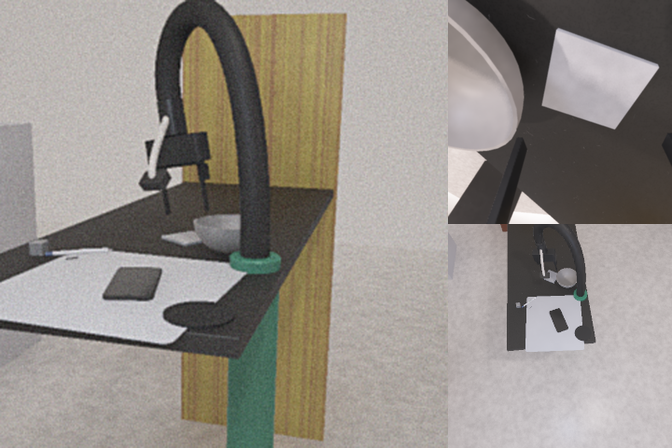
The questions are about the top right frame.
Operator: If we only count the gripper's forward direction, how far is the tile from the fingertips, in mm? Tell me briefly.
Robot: About 51 mm along the axis.
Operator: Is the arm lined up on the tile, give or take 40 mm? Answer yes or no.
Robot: yes
